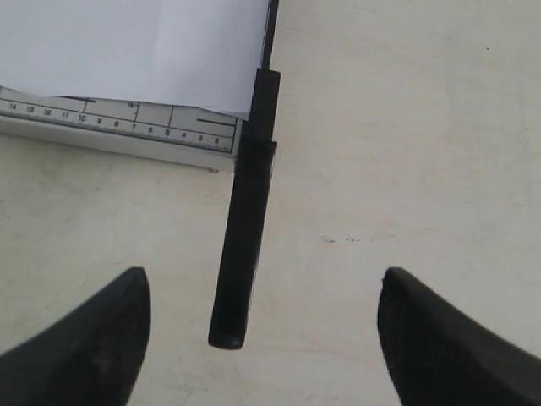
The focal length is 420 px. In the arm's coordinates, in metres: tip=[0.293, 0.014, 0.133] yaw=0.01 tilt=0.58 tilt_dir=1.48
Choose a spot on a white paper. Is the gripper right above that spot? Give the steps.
White paper: at (181, 52)
Where the gripper would land: (251, 291)
Offset right in the image ≈ -0.045 m
Offset up in the image ≈ 0.145 m
Image right, in the arm's axes = (cos(yaw), sin(yaw)) = (cos(0.01), sin(0.01)) = (1.000, 0.010)
Image up, in the arm's axes = (-sin(yaw), cos(yaw)) = (-0.010, 1.000)
Move = offset right × image right + offset up × image up = -0.045 × (1.000, 0.010) + 0.145 × (-0.010, 1.000) = (-0.046, 0.145) m
New position = tip + move = (0.293, 0.014) + (-0.046, 0.145) = (0.247, 0.159) m
Distance to move = √((-0.046)² + 0.145²) = 0.152 m
Lined up (within 0.02 m)? 0.152 ≥ 0.02, so no
